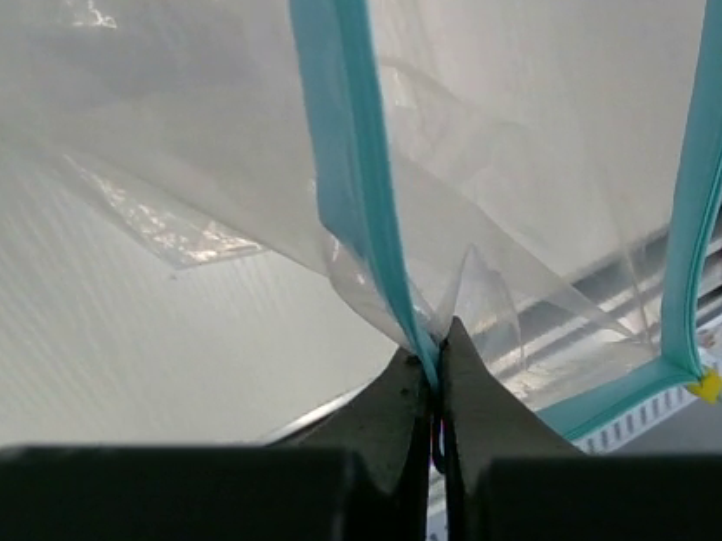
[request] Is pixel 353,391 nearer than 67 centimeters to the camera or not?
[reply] yep
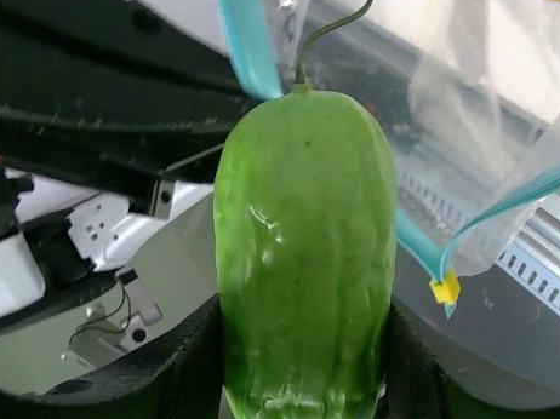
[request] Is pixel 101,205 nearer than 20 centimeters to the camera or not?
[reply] nope
